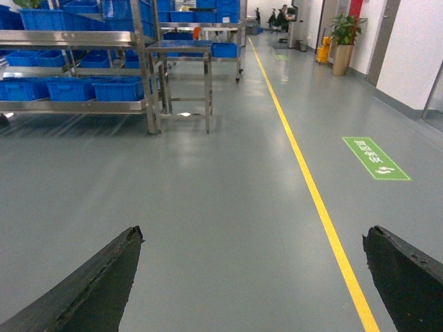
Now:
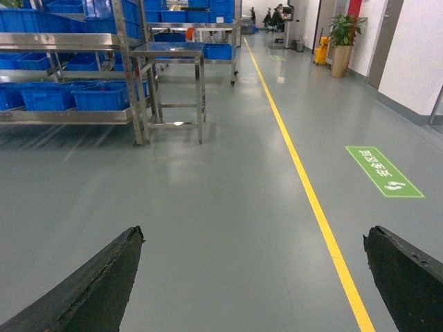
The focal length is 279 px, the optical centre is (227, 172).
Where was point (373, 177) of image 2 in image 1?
[365, 163]
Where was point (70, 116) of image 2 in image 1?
[91, 106]
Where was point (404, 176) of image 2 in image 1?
[394, 162]
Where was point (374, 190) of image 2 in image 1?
[365, 173]
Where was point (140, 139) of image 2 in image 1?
[152, 128]
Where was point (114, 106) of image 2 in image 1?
[130, 97]
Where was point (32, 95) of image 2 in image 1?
[57, 87]
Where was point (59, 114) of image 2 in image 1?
[80, 104]
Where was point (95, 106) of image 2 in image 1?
[113, 97]
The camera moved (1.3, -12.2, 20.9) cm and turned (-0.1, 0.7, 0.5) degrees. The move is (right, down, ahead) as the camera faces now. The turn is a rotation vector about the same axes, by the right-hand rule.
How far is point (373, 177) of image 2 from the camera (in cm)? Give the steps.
Same point in image 1: (365, 163)
Lens distortion: small
With the camera's turn undone = (365, 163) rotated by (0.1, -0.7, -0.5) degrees = (361, 161)
Disparity in y = 161 - 177 = -16 px
Pixels from centre = 161 - 172 = -11 px
Depth = (focal length × move down - pixels from centre × move ahead) / disparity = (279 × (-12.2) - (-11) × 20.9) / (-16) = (-3403.8 - (-229.9)) / (-16) = -3173.9 / (-16) = 198.4 cm
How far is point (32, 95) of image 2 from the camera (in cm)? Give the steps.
Same point in image 1: (57, 87)
Lens distortion: small
With the camera's turn undone = (57, 87) rotated by (0.1, -0.7, -0.5) degrees = (51, 87)
Disparity in x = 51 - 32 = 19 px
Pixels from centre = 51 - 227 = -176 px
Depth = (focal length × move right - pixels from centre × move ahead) / disparity = (279 × 1.3 - (-176) × 20.9) / 19 = (362.7 - (-3678.4)) / 19 = 4041.1 / 19 = 212.7 cm
